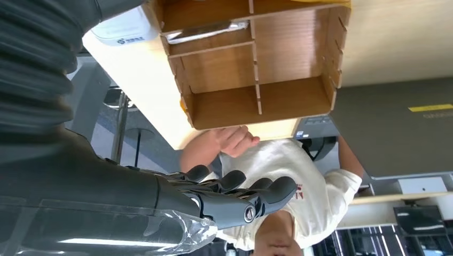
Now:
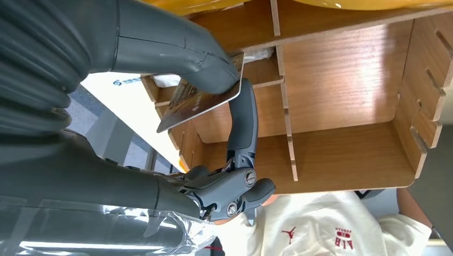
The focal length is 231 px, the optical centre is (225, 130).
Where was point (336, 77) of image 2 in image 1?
[286, 44]
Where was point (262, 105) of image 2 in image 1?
[238, 63]
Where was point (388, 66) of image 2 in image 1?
[317, 38]
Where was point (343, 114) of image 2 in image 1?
[291, 70]
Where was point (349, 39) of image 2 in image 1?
[294, 18]
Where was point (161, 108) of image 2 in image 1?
[172, 59]
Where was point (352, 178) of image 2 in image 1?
[295, 111]
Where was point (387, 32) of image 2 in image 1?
[315, 15]
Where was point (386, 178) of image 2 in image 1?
[315, 110]
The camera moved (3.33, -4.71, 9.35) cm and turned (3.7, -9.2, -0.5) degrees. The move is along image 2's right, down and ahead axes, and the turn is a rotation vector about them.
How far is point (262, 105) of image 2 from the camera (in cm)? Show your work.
In image 1: (238, 63)
Lens distortion: small
Without the rotation = (238, 63) rotated by (-3.7, 9.2, 0.5) degrees = (276, 78)
Disparity in y = 78 - 105 = -27 px
Pixels from centre = 78 - 130 = -52 px
Depth = (focal length · move down - pixels from centre · move ahead) / disparity = (231 · (-4.71) - (-52) · 9.35) / (-27) = (-1088.01 - (-486.2)) / (-27) = -601.81 / (-27) = 22.3 cm
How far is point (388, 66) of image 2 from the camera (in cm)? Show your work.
In image 1: (317, 38)
Lens distortion: small
Without the rotation = (317, 38) rotated by (-3.7, 9.2, 0.5) degrees = (361, 49)
Disparity in x = 361 - 388 = -27 px
Pixels from centre = 361 - 225 = 136 px
Depth = (focal length · move right - pixels from centre · move ahead) / disparity = (231 · 3.33 - 136 · 9.35) / (-27) = (769.23 - 1271.6) / (-27) = -502.37 / (-27) = 18.6 cm
